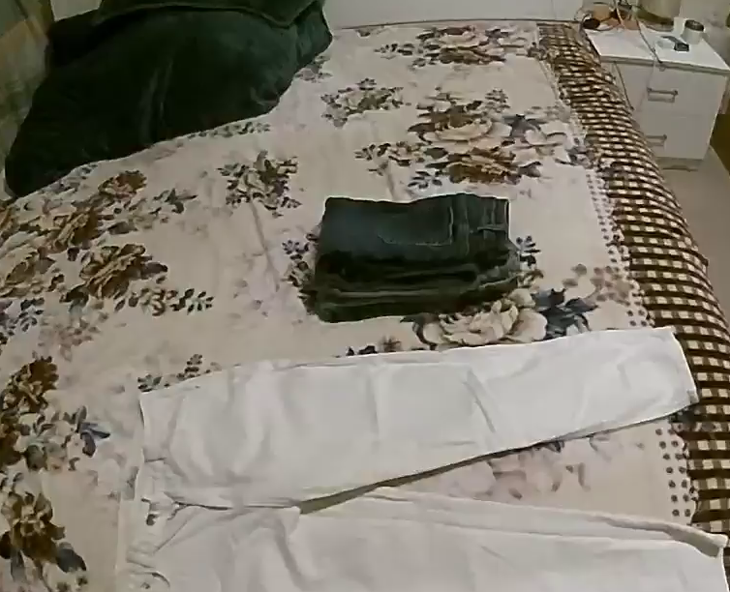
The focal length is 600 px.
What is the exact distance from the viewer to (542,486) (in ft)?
2.369

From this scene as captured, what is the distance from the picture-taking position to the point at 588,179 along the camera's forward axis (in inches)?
45.14

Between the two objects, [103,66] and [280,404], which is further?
[103,66]

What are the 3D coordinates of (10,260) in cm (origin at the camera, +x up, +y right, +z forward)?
(13.8, -86.9, 126.1)

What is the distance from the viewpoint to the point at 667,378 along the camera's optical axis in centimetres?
78.9

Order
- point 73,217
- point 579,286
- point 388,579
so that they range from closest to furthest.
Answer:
1. point 388,579
2. point 579,286
3. point 73,217

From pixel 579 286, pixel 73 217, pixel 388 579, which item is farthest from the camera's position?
pixel 73 217

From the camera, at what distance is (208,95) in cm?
146.4

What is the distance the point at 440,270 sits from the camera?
0.909 m

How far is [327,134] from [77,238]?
623 mm

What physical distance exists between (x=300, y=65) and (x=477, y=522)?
140.5 cm

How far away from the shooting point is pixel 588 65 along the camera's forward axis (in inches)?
60.89

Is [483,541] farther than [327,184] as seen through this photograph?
No

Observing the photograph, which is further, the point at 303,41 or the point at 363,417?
the point at 303,41

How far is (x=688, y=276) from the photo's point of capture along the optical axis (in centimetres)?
93.5

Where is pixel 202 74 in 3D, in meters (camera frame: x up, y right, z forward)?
(0.599, -0.437, 1.445)

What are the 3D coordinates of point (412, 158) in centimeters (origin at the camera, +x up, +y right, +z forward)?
(30.3, 9.5, 126.2)

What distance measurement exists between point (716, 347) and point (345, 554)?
2.167ft

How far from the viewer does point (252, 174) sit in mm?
1304

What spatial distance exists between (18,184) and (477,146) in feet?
4.088

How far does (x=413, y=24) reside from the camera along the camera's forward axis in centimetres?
184.1

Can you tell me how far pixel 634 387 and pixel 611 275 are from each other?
235 millimetres

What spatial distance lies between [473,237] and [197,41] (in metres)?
1.015
